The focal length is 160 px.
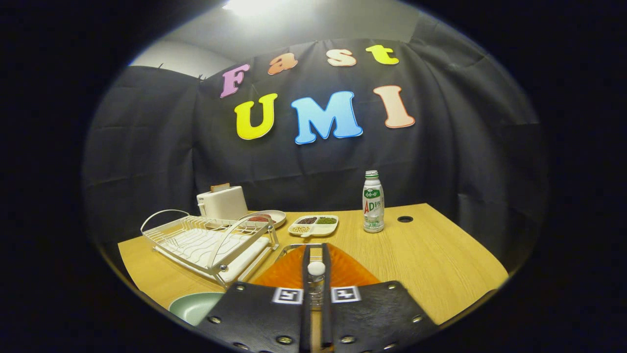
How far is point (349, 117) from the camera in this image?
68.0 cm

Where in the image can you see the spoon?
(316, 274)

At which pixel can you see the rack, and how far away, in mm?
(210, 240), 377 mm

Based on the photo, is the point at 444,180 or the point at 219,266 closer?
the point at 219,266

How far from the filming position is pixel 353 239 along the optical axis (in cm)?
37.0

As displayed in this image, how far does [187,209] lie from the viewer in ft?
2.553

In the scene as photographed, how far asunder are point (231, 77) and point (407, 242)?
135.7 cm

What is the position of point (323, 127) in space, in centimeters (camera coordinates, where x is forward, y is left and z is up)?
(70.8, -2.7, 29.9)

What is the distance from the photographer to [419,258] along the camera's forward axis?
232 mm

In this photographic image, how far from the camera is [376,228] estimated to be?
37.9 centimetres

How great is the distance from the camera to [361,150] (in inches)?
27.22

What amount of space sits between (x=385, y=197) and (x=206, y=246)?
28.36 inches

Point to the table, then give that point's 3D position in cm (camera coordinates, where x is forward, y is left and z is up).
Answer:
(441,255), at (21.4, -24.5, -16.4)

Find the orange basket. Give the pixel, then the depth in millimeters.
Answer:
(343, 272), 92 millimeters

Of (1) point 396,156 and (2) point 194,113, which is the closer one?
(1) point 396,156

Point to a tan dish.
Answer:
(270, 217)

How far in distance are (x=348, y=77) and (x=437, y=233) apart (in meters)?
0.860

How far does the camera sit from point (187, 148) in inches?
30.71

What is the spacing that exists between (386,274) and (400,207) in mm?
383

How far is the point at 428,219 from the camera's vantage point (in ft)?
1.267

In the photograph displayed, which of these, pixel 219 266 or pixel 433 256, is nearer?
pixel 219 266

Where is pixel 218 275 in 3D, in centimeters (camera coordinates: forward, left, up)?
(17.5, 15.8, -16.9)
